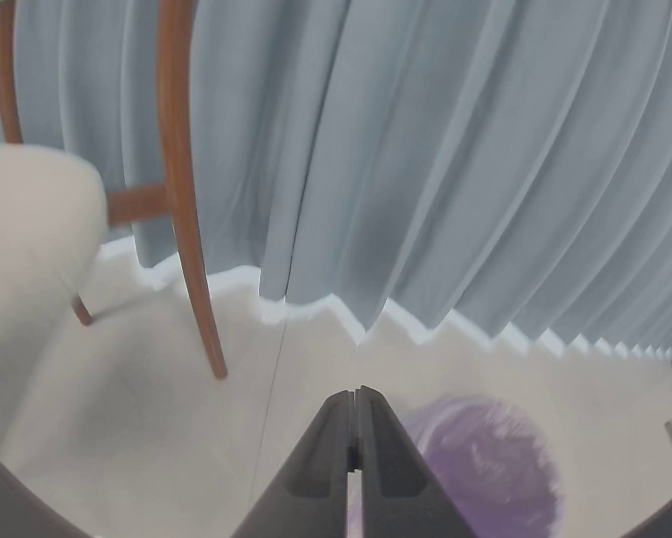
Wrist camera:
Need depth of the surface at [444, 364] from the camera. Give it in centimeters. Roughly is fine. 62 centimetres.
What's the depth of the surface at [232, 33] in this frame, in centimeters? Roughly is fine. 29 centimetres.
Does the surface at [288, 245] fall at a range of less than 30 centimetres from the camera? (yes/no) No.
Say the depth of the surface at [281, 35]. Give it in centimeters. Roughly is fine. 33 centimetres.
Depth reading at the surface at [521, 297], in centimeters? Roughly is fine. 57 centimetres.
Guess how far the surface at [309, 203] is from the lens. Give it in centimeters. Roughly is fine. 46 centimetres.
How far would I have to move to get from the surface at [232, 33] to the surface at [444, 364] in a straight line, in centimeters? Roughly is fine. 80 centimetres.
From where this photo was taken, how far away is the surface at [493, 176], in centimeters? Roughly is fine. 43 centimetres.
